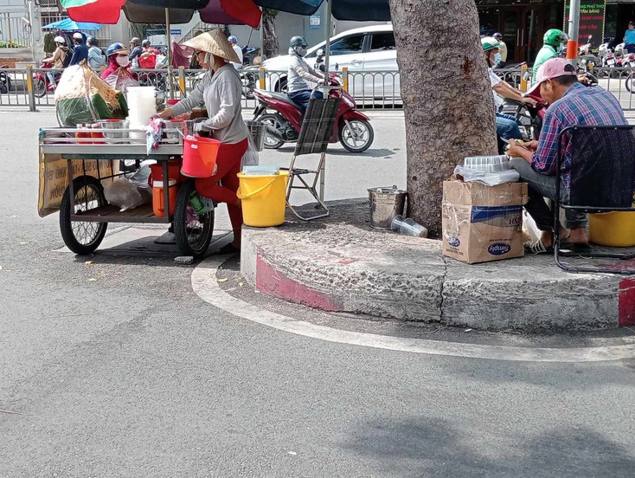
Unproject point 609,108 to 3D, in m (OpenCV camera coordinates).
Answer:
(1.90, -0.85, 5.44)

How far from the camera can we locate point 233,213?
716cm

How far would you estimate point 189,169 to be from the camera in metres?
6.43

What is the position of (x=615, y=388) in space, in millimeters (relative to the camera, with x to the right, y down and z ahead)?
(1478, 738, 4214)

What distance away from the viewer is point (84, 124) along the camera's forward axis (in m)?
6.85

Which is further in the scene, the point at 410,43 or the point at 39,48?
the point at 39,48

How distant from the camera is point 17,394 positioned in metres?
4.22

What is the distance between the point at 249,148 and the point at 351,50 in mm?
12111

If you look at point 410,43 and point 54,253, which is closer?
point 410,43

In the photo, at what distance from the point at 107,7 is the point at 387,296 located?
4.88 metres

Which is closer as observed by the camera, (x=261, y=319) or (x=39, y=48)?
(x=261, y=319)

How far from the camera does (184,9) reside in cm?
908

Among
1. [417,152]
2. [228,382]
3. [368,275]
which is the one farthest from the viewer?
[417,152]

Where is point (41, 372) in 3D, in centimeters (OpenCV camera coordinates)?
(-146, 70, 451)

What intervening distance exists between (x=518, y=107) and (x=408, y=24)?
199 inches

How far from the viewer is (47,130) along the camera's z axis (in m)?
6.65

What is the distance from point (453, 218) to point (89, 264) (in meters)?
3.06

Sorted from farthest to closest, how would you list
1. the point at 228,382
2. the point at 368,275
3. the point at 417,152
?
1. the point at 417,152
2. the point at 368,275
3. the point at 228,382

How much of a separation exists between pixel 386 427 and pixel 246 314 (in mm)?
1787

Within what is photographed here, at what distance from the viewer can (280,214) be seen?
6482 mm

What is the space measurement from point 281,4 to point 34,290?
403 centimetres

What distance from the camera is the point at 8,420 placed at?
3933mm

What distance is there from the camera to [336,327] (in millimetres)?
5120
